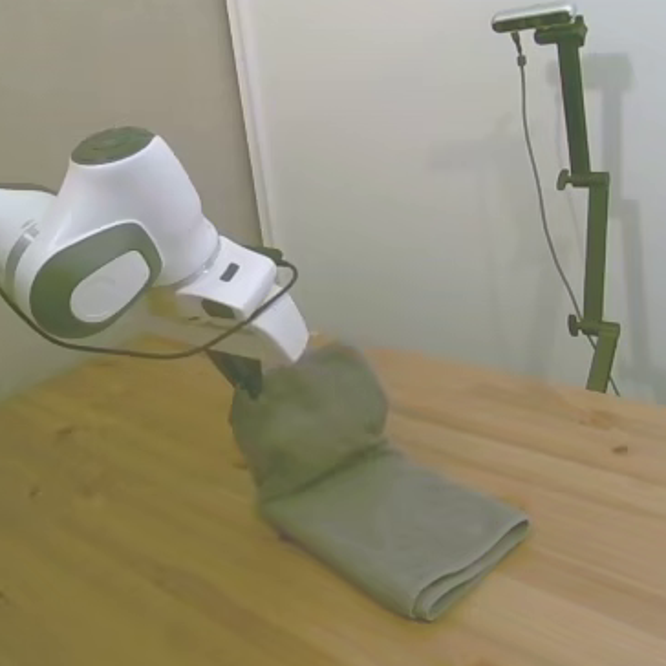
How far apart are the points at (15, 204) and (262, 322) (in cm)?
24.0
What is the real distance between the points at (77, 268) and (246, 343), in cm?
20.4
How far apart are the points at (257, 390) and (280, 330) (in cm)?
16.2
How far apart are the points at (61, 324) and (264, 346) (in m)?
0.199
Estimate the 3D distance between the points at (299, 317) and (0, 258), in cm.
26.9
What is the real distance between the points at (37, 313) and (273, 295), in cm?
20.8
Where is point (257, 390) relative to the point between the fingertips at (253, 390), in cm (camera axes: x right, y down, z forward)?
0.5, -0.3, -1.1
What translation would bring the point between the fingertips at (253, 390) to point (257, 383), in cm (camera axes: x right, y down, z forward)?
0.5, -1.2, -1.6
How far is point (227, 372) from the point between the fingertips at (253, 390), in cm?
4.6
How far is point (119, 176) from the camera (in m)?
0.567
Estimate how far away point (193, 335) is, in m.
0.735
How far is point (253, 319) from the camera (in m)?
0.644
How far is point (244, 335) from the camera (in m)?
0.687
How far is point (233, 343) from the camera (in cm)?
70.7
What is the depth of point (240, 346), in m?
0.705
